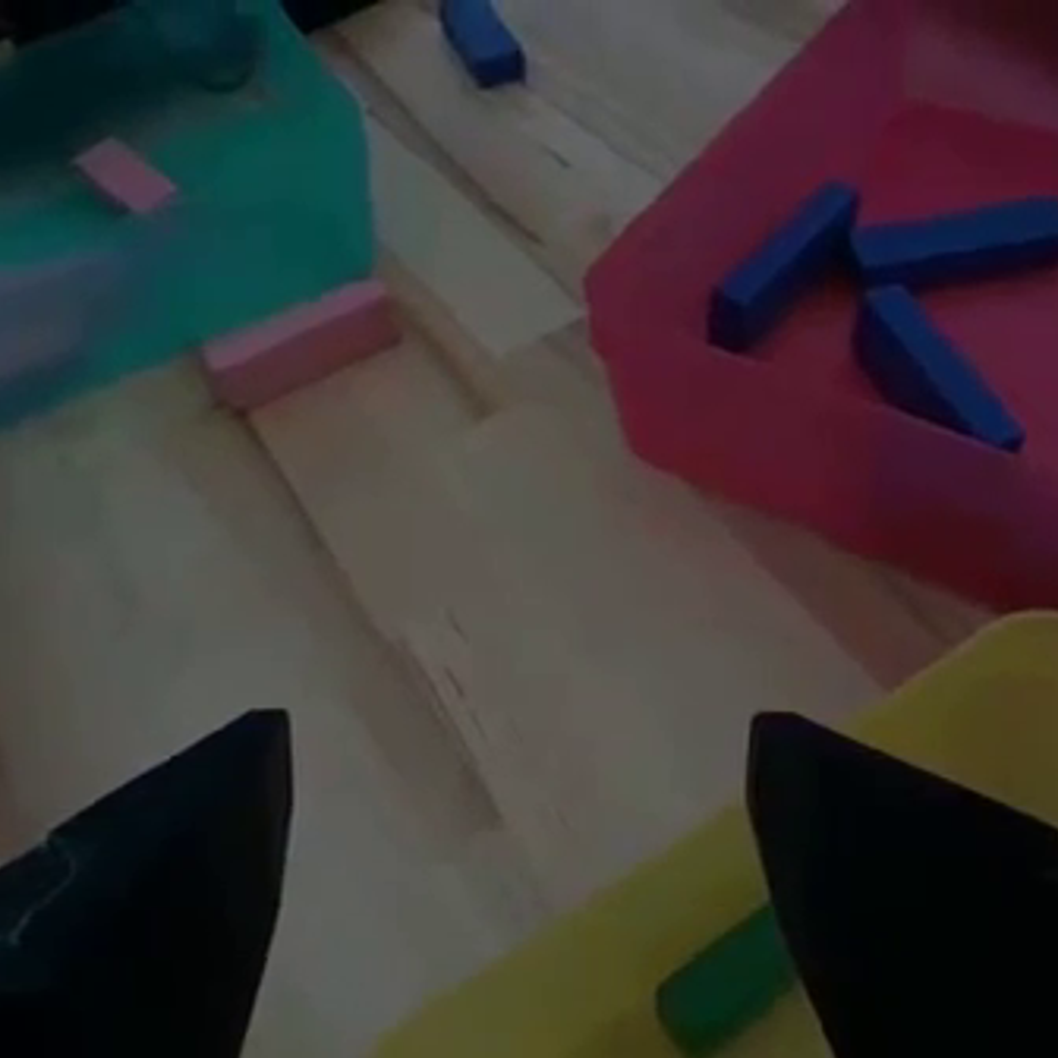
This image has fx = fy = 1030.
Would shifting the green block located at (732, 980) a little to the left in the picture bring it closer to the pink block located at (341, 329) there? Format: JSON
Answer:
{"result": "yes"}
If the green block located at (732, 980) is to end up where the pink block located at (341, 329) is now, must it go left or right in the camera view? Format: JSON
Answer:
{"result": "left"}
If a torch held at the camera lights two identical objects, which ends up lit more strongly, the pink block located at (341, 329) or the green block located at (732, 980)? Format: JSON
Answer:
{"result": "the green block"}
